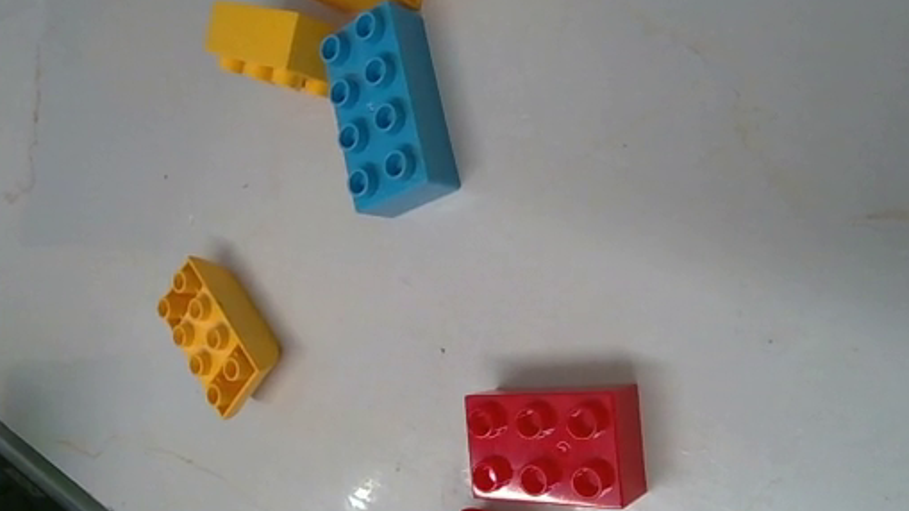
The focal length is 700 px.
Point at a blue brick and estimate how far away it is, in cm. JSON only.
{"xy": [381, 68], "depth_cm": 23.0}
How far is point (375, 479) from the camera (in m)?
0.26
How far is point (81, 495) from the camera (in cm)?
39.2
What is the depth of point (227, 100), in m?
0.30
